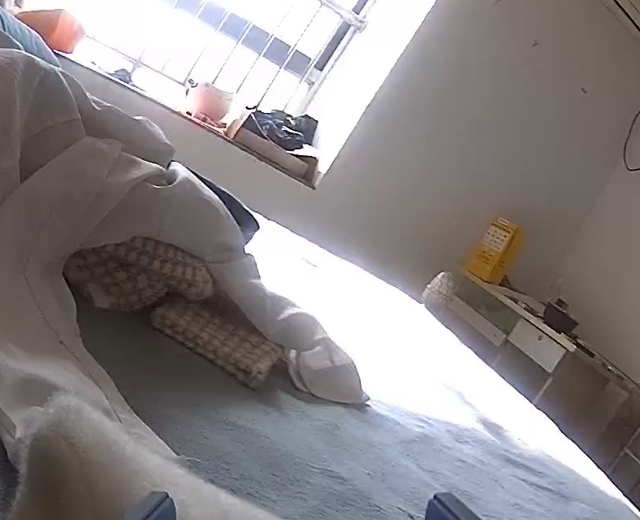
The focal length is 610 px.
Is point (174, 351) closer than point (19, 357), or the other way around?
point (19, 357)

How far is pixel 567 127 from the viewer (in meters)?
2.614

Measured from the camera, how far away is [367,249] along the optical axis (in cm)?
251.4

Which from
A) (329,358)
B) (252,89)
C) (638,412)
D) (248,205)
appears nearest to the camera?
(329,358)

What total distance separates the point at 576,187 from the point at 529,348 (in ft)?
3.375

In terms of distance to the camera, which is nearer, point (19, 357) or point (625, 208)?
point (19, 357)

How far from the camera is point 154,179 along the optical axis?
0.505 meters

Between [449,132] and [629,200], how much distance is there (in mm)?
920

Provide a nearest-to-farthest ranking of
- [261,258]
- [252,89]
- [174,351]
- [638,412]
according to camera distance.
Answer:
1. [174,351]
2. [261,258]
3. [638,412]
4. [252,89]

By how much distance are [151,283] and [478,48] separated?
7.426ft

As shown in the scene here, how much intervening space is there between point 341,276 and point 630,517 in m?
0.816

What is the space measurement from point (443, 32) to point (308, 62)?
852 millimetres

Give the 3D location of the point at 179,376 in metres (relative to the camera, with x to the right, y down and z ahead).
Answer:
(-0.108, 0.088, 0.451)

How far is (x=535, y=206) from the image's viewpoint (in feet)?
8.727

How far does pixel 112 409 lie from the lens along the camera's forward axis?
1.082 feet

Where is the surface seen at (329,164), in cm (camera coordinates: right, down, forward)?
(3.8, -38.4, 241.4)

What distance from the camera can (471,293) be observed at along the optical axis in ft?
8.137

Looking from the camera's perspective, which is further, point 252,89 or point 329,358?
point 252,89

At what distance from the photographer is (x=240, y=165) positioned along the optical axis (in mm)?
2321

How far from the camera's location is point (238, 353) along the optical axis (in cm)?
52.5

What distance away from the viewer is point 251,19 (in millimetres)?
2852

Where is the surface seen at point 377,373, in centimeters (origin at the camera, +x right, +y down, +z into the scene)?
(7.4, 14.5, 76.8)

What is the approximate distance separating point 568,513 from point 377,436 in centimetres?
31.9
